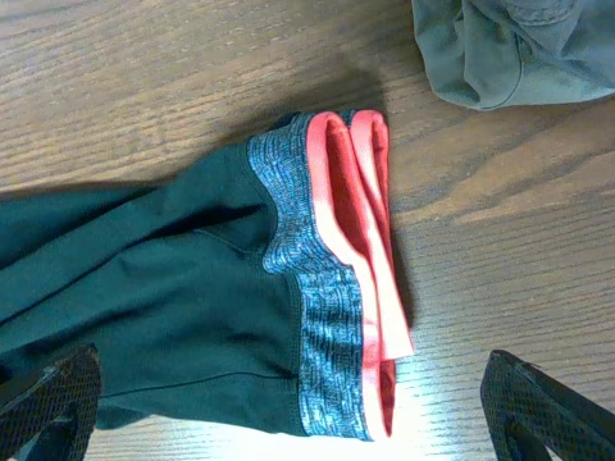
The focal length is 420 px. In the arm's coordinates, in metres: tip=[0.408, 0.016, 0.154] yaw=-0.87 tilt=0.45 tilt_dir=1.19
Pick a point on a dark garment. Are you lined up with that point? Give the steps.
Dark garment: at (516, 51)
Going straight down, the gripper lands at: (347, 286)
Offset right in the image ≈ 0.079 m
Offset up in the image ≈ 0.115 m
Image right, in the arm's axes = (cos(yaw), sin(yaw)) = (cos(-0.87), sin(-0.87)) = (0.645, -0.764)
Image up, in the arm's axes = (-sin(yaw), cos(yaw)) = (0.764, 0.645)
Move = offset right × image right + offset up × image up = 0.079 × (0.645, -0.764) + 0.115 × (0.764, 0.645) = (0.139, 0.014) m
New position = tip + move = (0.408, 0.016) + (0.139, 0.014) = (0.547, 0.030) m
Distance to move = √(0.139² + 0.014²) = 0.140 m
Lined up (within 0.02 m)? 0.140 ≥ 0.02, so no
